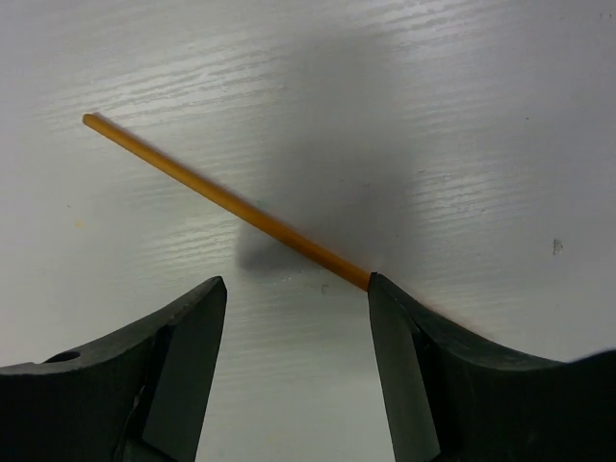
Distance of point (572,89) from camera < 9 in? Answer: Yes.
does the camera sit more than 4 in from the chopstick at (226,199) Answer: Yes.
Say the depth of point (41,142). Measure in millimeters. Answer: ~150 mm.
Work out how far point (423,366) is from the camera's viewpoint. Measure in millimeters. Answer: ~80 mm.
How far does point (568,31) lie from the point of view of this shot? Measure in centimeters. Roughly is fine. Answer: ~12 cm.
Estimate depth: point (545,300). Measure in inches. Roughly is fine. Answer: ~6 in.
